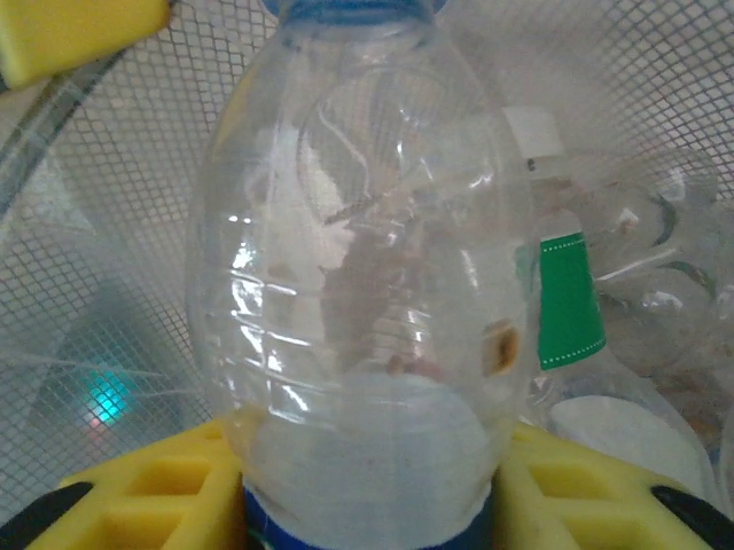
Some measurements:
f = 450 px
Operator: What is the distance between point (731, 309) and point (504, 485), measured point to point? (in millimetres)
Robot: 270
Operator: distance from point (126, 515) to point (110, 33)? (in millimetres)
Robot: 101
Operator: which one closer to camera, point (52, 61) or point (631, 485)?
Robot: point (631, 485)
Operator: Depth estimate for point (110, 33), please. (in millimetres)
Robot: 102
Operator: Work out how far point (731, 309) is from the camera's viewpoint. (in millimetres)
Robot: 257
